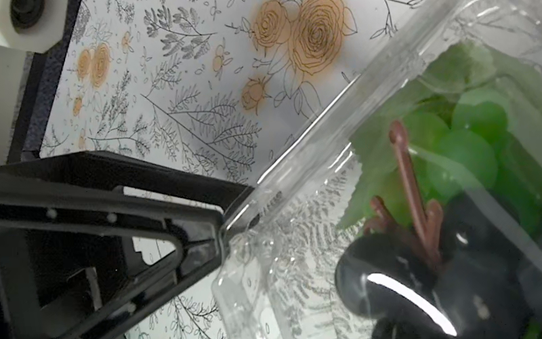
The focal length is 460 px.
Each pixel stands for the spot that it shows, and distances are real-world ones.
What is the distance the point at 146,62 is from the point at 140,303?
0.874ft

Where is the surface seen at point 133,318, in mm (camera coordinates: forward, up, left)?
(147, -39, 38)

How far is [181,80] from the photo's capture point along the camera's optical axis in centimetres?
33.5

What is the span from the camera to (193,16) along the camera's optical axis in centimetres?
32.9

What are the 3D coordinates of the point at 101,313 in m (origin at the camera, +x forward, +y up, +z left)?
(0.144, -0.037, 0.046)

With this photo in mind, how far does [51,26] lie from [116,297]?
0.097 metres

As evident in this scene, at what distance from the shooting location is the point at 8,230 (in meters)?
0.144

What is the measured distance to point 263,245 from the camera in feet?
0.846

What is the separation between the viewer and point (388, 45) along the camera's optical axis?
192mm

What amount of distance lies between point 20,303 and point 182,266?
0.042m

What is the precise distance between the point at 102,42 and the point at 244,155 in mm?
244

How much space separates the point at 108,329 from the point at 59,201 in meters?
0.037

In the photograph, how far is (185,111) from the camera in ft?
1.076

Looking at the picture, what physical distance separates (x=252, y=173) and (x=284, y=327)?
0.079 metres

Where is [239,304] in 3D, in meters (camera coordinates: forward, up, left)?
(0.271, -0.069, 0.014)

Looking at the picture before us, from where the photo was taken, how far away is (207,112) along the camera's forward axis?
308 mm

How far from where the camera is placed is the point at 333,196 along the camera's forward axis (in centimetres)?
22.0

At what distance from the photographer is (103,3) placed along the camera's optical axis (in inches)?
17.88
